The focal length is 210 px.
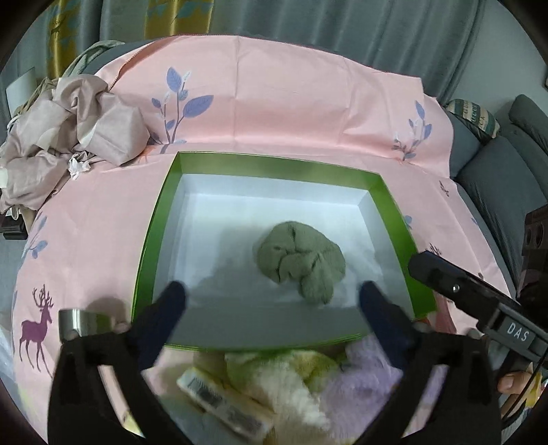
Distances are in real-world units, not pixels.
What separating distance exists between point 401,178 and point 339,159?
0.541ft

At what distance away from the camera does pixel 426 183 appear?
17.46 inches

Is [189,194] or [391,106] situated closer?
[189,194]

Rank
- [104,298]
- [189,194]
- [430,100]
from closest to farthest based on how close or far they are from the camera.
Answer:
[104,298]
[189,194]
[430,100]

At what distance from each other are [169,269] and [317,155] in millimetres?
341

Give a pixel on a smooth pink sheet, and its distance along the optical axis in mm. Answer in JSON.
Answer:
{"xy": [291, 102], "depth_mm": 367}

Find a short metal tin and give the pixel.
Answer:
[84, 324]

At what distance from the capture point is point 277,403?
0.118m

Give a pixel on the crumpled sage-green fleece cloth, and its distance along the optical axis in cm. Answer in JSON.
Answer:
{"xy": [301, 262], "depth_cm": 20.8}

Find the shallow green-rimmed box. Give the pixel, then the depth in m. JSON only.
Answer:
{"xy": [156, 219], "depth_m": 0.166}

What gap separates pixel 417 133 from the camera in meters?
0.433

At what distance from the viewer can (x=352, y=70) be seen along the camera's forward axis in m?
0.366

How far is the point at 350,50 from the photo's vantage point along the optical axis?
63.8 centimetres

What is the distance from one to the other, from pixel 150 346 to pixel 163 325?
0.047ft

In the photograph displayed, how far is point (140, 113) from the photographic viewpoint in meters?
0.254

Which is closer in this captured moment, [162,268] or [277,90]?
[162,268]

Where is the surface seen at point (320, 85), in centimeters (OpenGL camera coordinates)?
(9.5, 28.5, -35.8)

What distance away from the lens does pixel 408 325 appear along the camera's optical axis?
0.066 metres

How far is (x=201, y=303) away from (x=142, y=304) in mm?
71

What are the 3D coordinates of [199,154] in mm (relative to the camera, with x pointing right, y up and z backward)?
(-86, 80, -221)

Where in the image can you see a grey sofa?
[496,171]

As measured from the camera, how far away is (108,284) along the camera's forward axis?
0.171 metres
